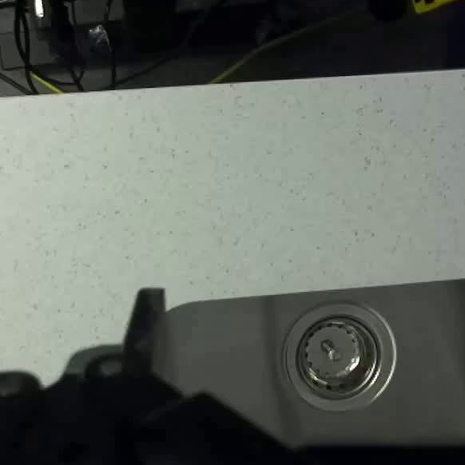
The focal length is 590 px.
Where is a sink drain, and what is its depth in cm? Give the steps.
Position in the image: (341, 345)
Endpoints: (285, 356), (395, 356)
Apparent span = 395 - 285 = 110 px
Physical span ≈ 11.3 cm
Depth = focal length × physical span / apparent span = 590 × 11.3 / 110 = 60.6 cm
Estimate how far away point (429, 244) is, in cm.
44.1
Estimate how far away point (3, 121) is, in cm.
41.3
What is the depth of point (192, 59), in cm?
135.9
